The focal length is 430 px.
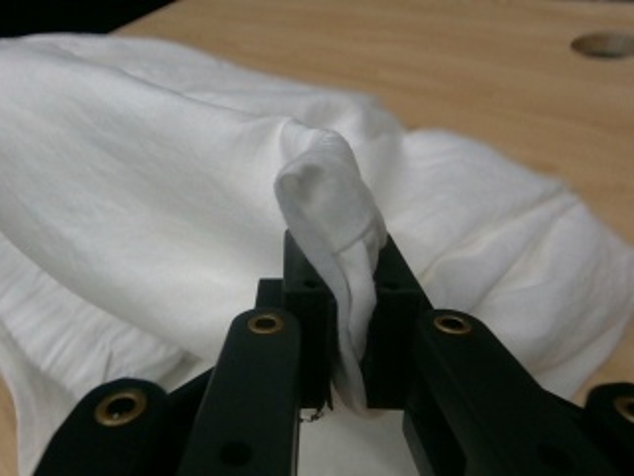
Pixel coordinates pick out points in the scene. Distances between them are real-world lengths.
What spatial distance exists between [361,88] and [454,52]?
0.303 feet

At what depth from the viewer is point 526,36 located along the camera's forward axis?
0.38 meters

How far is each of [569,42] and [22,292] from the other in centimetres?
43.0

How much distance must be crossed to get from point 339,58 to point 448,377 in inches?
15.15

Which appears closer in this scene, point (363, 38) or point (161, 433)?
point (161, 433)

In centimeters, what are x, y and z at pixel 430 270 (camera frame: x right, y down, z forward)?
(4.8, 1.4, 18.7)

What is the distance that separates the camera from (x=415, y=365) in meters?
0.08

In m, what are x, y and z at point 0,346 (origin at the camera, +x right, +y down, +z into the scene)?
(-0.158, 0.054, 0.204)

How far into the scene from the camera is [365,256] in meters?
0.09

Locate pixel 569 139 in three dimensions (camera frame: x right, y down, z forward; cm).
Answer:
(15.3, -6.0, 27.1)

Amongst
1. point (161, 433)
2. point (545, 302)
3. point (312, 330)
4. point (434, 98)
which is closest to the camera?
point (161, 433)

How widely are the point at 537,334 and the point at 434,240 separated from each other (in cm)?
5.6

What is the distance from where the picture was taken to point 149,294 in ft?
0.54

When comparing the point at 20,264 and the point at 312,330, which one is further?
the point at 20,264

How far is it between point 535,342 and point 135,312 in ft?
0.50

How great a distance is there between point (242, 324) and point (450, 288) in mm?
125

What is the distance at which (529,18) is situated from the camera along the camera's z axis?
39.9 cm

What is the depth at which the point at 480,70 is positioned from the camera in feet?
1.14

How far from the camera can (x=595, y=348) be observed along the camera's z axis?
0.17 metres

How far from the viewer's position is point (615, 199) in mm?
231

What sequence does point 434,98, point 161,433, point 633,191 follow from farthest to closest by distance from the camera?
point 434,98 > point 633,191 > point 161,433

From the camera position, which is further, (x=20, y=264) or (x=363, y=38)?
(x=363, y=38)

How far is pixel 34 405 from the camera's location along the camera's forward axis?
18.0 centimetres
